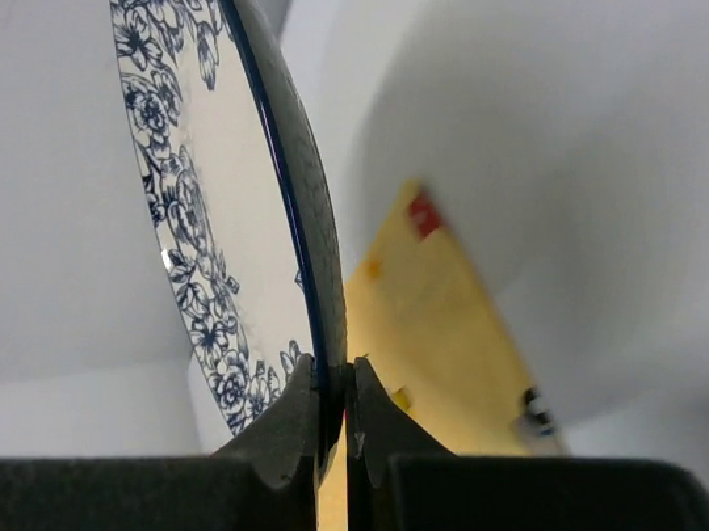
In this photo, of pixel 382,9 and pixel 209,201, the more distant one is pixel 382,9.
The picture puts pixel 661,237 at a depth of 18cm.
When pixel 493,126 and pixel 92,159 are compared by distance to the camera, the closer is pixel 493,126.
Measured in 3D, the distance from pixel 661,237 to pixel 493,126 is 9cm.
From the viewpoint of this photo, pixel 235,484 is 3cm away.
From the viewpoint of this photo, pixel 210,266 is 25cm away.
